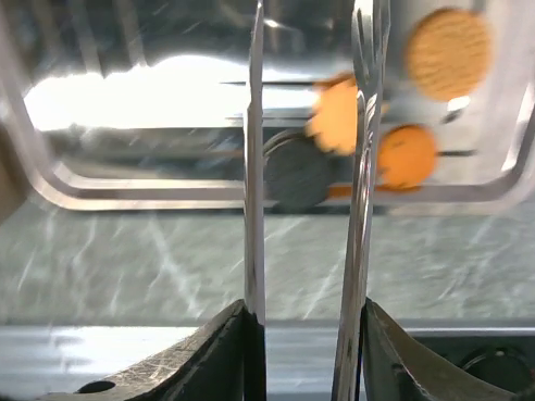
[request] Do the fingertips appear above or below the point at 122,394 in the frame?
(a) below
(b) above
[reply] b
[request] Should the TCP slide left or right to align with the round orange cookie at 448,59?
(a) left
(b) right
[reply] b
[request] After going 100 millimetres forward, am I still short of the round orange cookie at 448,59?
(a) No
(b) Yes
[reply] b
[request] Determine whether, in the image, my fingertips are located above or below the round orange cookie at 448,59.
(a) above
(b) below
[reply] b
